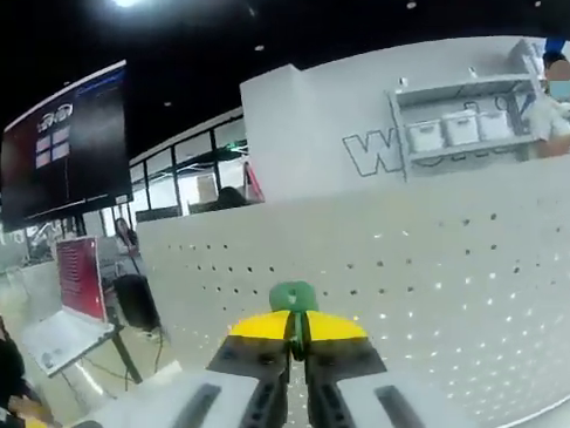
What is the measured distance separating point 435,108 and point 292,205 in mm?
2560

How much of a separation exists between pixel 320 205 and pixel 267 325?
0.428 ft

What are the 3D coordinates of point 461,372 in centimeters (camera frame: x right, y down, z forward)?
(18.0, 17.1, 16.8)

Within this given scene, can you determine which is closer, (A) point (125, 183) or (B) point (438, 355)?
(B) point (438, 355)

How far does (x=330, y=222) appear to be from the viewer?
20.6 cm

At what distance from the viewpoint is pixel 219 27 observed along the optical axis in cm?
177.9

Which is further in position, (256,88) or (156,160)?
(156,160)

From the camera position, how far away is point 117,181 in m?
0.451

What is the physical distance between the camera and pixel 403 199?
0.585 feet

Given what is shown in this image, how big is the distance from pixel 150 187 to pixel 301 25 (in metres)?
4.606

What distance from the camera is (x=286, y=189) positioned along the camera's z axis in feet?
9.115

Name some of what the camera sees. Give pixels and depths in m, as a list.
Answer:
- small green hook [293,297]: 0.122 m
- pegboard [466,283]: 0.163 m

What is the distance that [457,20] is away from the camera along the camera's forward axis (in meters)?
1.510

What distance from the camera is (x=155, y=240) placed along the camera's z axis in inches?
12.67

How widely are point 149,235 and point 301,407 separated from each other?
12.78 inches

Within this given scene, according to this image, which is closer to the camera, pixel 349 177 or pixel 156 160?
pixel 349 177

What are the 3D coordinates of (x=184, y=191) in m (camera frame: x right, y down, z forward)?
(-1.921, -0.400, 4.443)

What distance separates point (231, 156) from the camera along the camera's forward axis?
3874 mm
